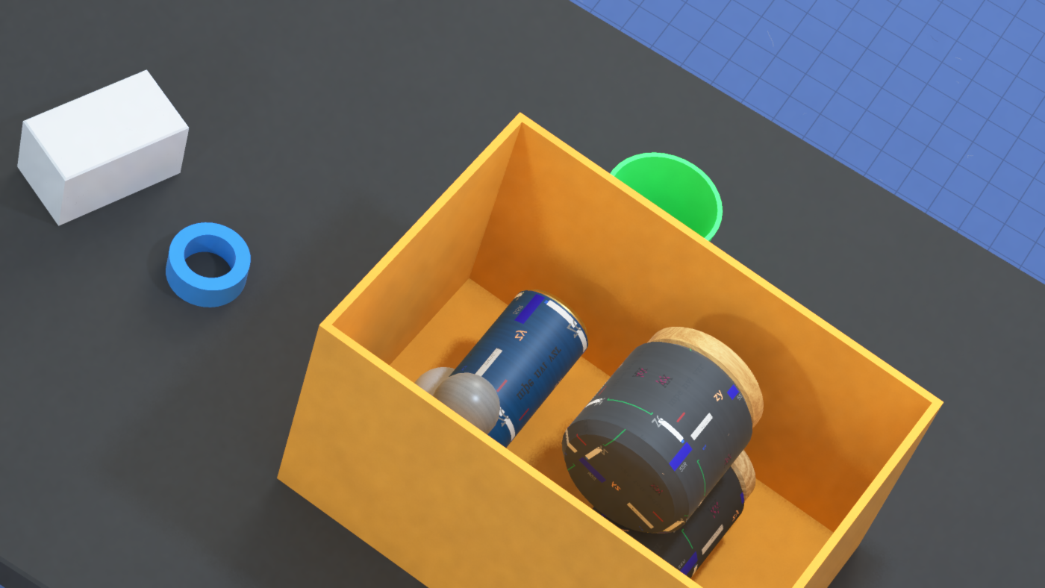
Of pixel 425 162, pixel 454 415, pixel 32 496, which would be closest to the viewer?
pixel 454 415

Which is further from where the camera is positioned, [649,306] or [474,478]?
[649,306]

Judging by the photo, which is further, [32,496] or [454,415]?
[32,496]

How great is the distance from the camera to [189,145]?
2034 millimetres

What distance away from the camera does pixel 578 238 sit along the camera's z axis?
1924 mm

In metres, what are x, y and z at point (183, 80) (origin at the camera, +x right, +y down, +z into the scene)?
(-0.218, -0.138, 2.062)

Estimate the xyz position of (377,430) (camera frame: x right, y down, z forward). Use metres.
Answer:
(-0.082, 0.077, 1.812)

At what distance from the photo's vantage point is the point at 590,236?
1.916 metres

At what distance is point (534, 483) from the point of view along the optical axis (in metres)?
1.752

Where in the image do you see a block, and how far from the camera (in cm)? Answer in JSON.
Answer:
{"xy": [102, 147], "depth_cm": 195.8}

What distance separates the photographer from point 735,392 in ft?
6.007

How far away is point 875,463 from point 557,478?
19.5 cm

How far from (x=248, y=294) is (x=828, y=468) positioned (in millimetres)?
372

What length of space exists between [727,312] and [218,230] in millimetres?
326

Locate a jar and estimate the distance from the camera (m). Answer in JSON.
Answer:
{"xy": [663, 430], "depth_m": 1.799}

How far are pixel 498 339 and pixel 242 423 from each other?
16.7cm

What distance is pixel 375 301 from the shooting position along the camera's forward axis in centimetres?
183.3

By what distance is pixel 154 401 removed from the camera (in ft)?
6.318

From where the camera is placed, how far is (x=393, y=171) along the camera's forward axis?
6.743 feet
